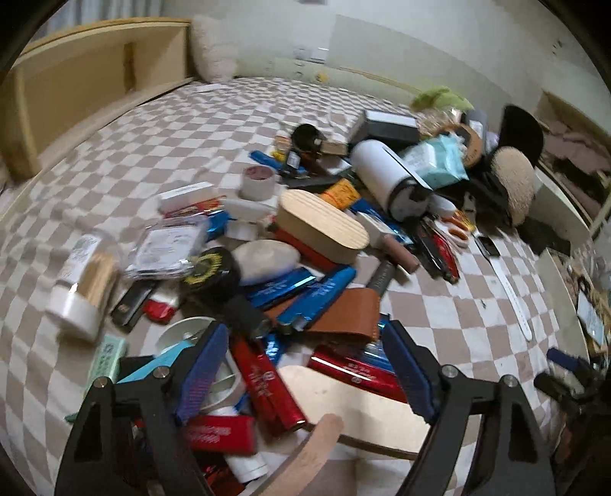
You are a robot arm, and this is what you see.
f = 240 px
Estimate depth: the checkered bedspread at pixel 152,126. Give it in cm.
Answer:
~35.2 cm
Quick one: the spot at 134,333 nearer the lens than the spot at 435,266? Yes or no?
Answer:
yes
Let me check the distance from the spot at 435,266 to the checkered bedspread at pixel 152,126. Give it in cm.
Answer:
~55.2 cm
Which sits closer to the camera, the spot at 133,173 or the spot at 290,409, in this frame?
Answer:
the spot at 290,409
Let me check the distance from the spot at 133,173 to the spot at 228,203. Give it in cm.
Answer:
~19.9 cm
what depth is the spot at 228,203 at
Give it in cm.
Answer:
~19.4 cm
